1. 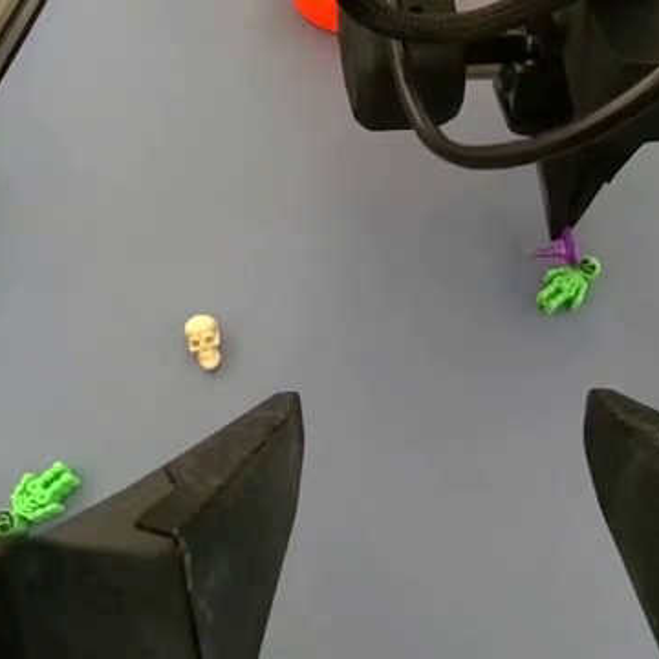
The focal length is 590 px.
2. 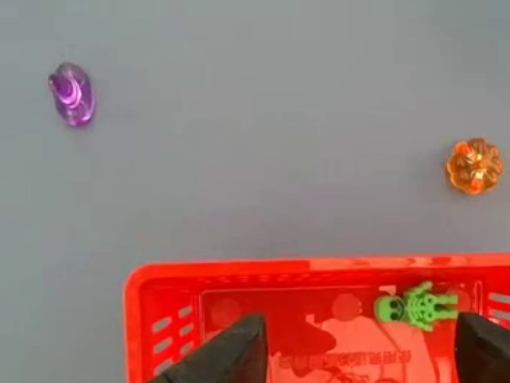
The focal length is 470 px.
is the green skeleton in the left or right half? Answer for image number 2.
right
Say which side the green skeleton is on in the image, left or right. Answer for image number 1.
right
